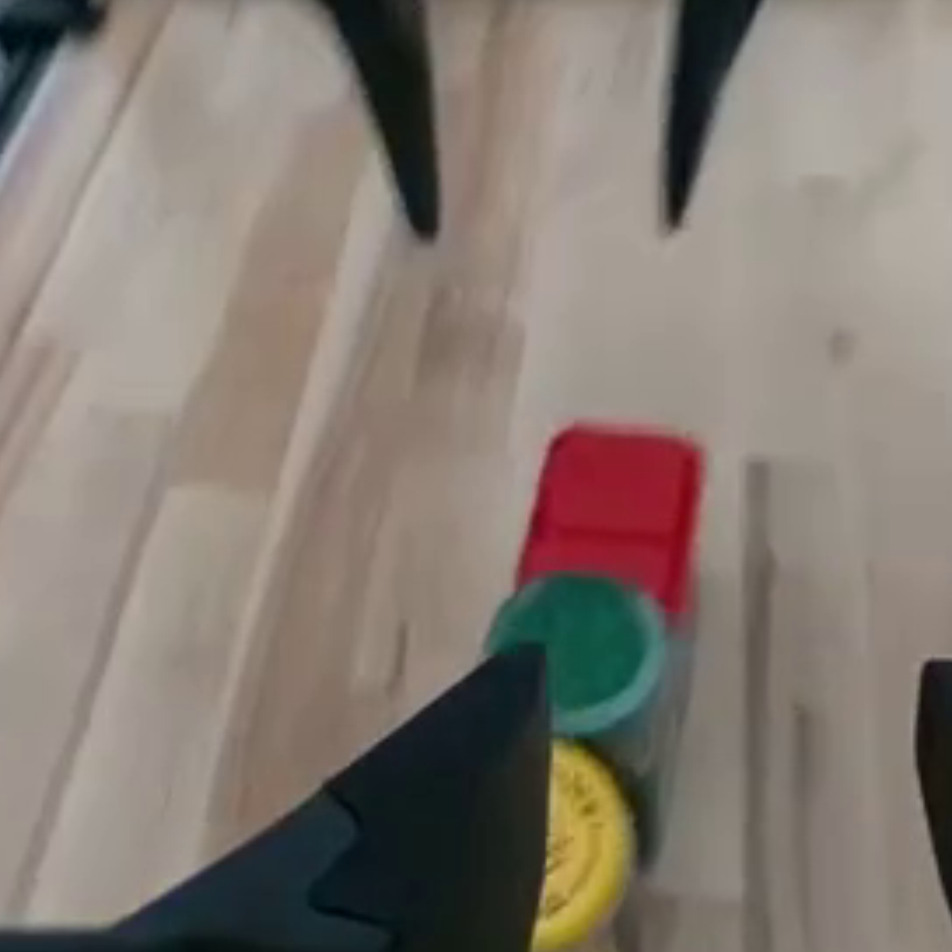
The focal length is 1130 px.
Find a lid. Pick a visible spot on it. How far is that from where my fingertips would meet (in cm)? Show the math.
Where the fingertips would meet: at (745, 702), depth ≈ 10.9 cm
Lid: at (586, 817), depth ≈ 24.8 cm
Ahead = object depth - fingertip depth = 24.8 - 10.9 = 13.9 cm
Right of the fingertips ≈ -2.1 cm
Down from the fingertips ≈ 4.9 cm
Total distance = √(ahead² + right² + down²) = √(13.9² + (-2.1)² + 4.9²) = 14.9 cm
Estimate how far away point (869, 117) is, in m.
0.539
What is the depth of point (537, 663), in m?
0.103
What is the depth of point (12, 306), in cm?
49.4
